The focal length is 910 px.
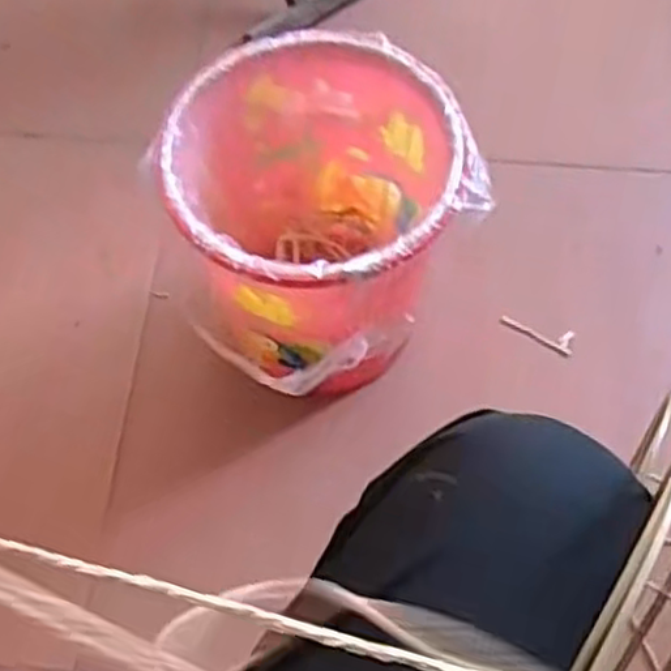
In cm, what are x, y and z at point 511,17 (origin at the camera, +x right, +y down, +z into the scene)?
(23.0, -41.3, 121.3)

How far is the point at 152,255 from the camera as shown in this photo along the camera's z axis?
973mm

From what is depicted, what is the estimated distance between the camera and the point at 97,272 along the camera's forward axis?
3.238 ft

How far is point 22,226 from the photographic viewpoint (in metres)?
1.019

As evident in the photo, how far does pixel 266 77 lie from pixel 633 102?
0.548m

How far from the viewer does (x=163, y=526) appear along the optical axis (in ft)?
2.805

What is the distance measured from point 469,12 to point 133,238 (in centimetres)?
56.3

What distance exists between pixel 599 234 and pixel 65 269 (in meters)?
0.586

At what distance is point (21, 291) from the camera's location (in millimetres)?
992

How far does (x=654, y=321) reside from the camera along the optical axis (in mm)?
939

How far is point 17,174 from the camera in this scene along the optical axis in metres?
1.030

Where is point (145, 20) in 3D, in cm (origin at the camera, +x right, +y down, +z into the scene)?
(-23.7, -39.2, 116.7)

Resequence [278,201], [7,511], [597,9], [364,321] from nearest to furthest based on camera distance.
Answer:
[364,321] → [7,511] → [278,201] → [597,9]

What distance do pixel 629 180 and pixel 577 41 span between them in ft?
0.818

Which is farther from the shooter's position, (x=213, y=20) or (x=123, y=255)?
(x=213, y=20)

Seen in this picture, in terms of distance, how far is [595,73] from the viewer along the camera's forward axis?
1.176m

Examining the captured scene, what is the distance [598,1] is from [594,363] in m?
0.518

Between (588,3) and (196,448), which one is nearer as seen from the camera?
(196,448)

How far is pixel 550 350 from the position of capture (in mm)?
922

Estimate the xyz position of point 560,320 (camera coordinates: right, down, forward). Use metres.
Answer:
(0.235, -0.015, 0.947)

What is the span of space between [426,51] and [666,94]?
0.326 m

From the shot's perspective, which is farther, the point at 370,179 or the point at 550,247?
the point at 550,247

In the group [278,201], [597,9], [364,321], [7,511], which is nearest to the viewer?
[364,321]
